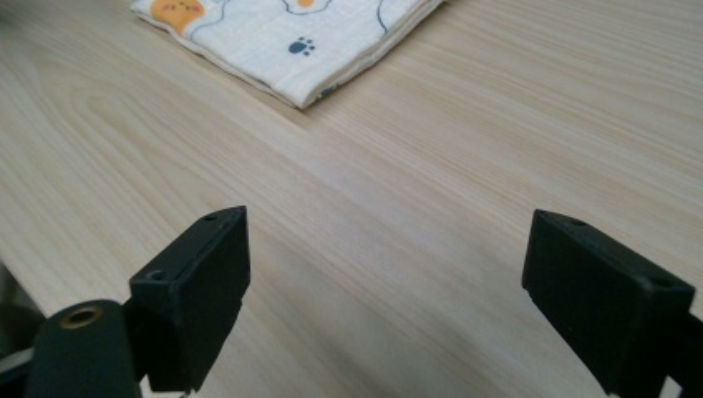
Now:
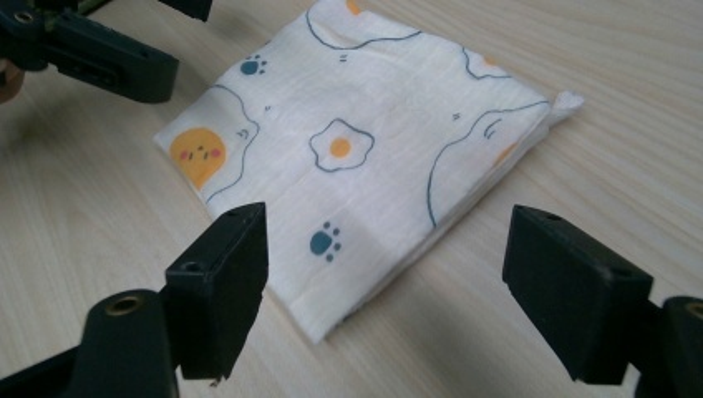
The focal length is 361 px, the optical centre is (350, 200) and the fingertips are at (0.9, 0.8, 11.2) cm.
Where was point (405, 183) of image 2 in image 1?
[359, 14]
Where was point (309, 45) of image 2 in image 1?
out of view
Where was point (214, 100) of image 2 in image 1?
out of view
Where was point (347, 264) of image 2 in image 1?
[322, 55]
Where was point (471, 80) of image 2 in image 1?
out of view
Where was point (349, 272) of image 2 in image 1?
[325, 59]
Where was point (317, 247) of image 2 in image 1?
[295, 49]
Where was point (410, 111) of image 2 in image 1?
out of view
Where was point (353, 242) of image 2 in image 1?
[325, 44]
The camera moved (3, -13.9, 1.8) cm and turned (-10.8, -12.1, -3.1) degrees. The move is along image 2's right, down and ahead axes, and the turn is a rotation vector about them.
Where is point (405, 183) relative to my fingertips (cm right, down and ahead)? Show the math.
In image 1: (359, 14)
Lens distortion: small
Corrected for the turn = (359, 14) rotated by (10.8, 12.1, 3.1) degrees = (457, -88)
Shift in y = -88 − 183 = -271 px
Pixels from centre = -88 − 200 = -288 px
Depth = (focal length × move down − pixels from centre × move ahead) ÷ shift = (361 × (-13.9) − (-288) × 1.8) ÷ (-271) = (-5017.9 − (-518.4)) ÷ (-271) = -4499.5 ÷ (-271) = 16.6 cm
Right of the camera = (x − centre x) × depth ÷ focal length = (405 − 350) × 16.6 ÷ 361 = 2.5 cm
Down from the camera = (y − centre y) × depth ÷ focal length = (183 − 200) × 16.6 ÷ 361 = -0.8 cm
From the fingertips = (right, down, depth) − fingertips = (2.5, -0.8, 16.6) − (0.9, 0.8, 11.2) = (1.6, -1.6, 5.4) cm
Between the fingers? no
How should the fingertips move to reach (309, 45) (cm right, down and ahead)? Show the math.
In image 1: out of view, so can't triangulate
Depth by eye ≈ 21.2 cm
Right of the camera = (x − centre x) × depth ÷ focal length = (309 − 350) × 21.2 ÷ 361 = -2.4 cm
Down from the camera = (y − centre y) × depth ÷ focal length = (45 − 200) × 21.2 ÷ 361 = -9.1 cm
From the fingertips = (right, down, depth) − fingertips = (-2.4, -9.1, 21.2) − (0.9, 0.8, 11.2) = (-3.3, -9.9, 10.0) cm
Between the fingers? no
